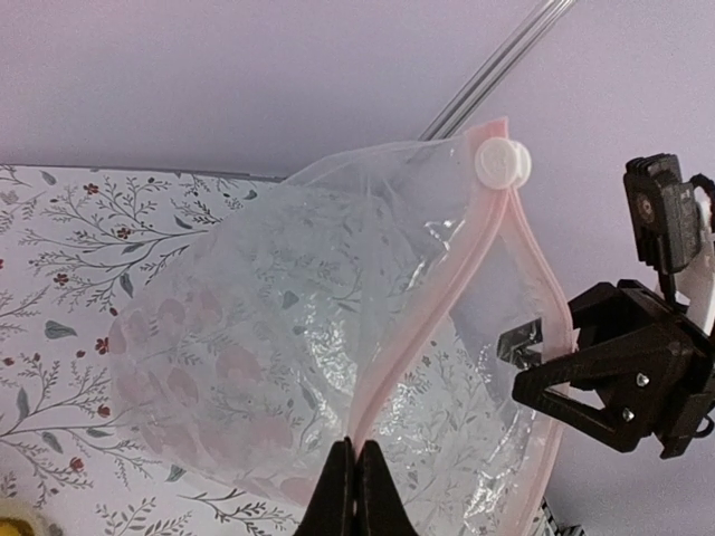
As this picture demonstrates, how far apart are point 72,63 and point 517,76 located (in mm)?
630

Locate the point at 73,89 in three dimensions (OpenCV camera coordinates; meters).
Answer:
(-0.302, -0.186, 0.304)

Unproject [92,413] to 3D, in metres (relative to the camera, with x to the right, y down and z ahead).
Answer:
(-0.217, 0.125, 0.247)

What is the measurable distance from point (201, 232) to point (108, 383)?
21.0 cm

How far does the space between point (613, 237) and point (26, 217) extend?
0.728m

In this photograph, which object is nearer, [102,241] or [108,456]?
[108,456]

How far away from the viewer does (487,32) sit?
19.34 inches

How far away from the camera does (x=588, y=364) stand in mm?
145

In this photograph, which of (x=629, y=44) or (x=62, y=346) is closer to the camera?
(x=62, y=346)

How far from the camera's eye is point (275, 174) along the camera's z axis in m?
0.580

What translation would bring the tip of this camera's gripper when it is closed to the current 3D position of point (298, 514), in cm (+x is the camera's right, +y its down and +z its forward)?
(-5.1, 17.8, 20.0)

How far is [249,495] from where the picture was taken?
284mm

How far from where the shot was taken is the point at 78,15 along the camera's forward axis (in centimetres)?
24.3

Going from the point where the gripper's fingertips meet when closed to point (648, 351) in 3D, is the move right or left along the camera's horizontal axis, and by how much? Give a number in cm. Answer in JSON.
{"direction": "right", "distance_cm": 13.0}

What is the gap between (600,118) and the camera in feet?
1.479

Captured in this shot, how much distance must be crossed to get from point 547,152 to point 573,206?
93 millimetres

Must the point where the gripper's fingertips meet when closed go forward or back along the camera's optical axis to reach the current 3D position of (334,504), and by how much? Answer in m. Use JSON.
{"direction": "back", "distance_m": 0.030}

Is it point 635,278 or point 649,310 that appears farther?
point 635,278

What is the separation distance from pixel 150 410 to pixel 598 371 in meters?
0.326

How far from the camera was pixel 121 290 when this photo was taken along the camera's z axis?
32.6 centimetres

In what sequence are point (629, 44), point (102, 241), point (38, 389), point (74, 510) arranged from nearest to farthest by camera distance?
1. point (74, 510)
2. point (38, 389)
3. point (102, 241)
4. point (629, 44)

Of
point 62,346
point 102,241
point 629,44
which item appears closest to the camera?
point 62,346

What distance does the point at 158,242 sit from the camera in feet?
1.252

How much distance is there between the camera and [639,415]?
137 millimetres

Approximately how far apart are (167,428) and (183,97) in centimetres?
35.7

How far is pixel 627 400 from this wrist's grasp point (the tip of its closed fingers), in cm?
14.0

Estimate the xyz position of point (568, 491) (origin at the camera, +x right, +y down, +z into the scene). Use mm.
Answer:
(359, 385, 491)
